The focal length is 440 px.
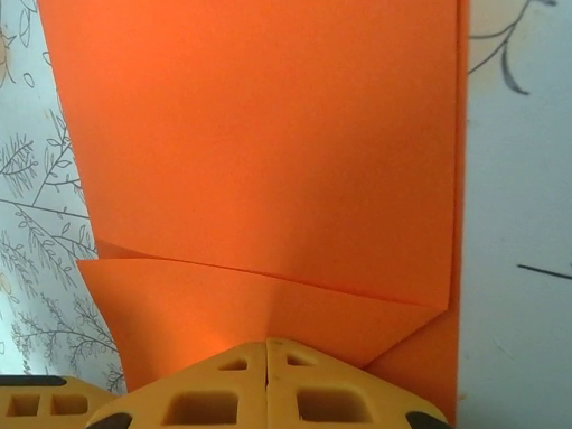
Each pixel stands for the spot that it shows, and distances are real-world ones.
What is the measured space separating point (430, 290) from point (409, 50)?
3.6 cm

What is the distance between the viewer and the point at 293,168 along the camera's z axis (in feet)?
0.254

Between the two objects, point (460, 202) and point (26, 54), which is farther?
point (26, 54)

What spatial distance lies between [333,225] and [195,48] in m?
0.043

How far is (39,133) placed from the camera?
0.432 feet

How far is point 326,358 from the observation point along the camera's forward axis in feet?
0.270

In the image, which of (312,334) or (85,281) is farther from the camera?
(85,281)

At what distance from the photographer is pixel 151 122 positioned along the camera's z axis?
0.096 metres

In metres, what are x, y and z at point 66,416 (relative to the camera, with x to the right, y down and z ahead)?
(-0.061, 0.056, 0.120)

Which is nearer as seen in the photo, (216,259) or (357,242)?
(357,242)

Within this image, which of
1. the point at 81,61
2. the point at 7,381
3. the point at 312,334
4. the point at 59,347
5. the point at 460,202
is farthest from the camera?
the point at 59,347

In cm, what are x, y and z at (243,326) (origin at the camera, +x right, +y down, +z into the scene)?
(-0.9, 2.4, 9.7)

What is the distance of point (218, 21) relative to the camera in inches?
3.07

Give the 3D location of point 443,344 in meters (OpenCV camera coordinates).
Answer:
(0.025, 0.020, 0.070)

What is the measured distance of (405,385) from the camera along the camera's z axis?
0.076 m

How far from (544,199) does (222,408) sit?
0.058 metres

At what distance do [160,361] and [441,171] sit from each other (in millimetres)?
94

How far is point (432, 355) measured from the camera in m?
0.072

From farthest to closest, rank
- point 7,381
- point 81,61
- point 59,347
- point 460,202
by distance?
point 59,347
point 7,381
point 81,61
point 460,202

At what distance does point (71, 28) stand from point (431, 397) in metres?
0.113

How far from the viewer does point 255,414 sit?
64 mm

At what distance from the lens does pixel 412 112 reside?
0.063 m

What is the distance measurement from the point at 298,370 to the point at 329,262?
19 mm
